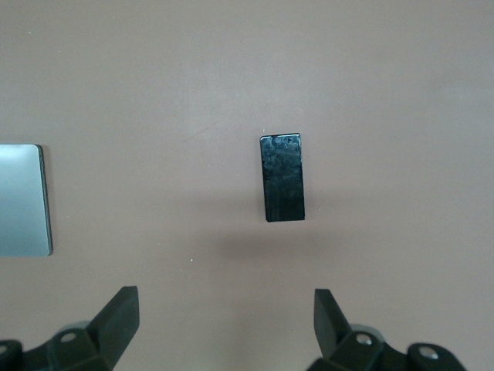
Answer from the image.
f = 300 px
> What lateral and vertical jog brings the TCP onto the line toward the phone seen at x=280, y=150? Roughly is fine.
7 cm right, then 8 cm up
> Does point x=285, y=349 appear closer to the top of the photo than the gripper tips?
no
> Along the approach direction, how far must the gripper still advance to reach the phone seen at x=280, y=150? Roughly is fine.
38 cm
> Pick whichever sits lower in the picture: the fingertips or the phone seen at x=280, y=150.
the fingertips
